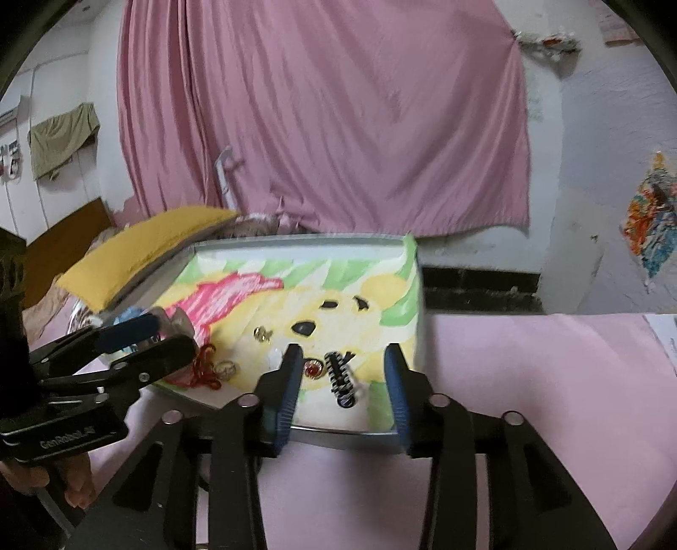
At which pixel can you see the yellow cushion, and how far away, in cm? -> (144, 254), 52cm
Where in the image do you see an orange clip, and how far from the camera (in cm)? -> The camera can't see the orange clip from here.
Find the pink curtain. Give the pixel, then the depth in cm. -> (322, 114), 101cm
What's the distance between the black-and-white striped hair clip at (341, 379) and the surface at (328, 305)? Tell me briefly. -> About 10cm.
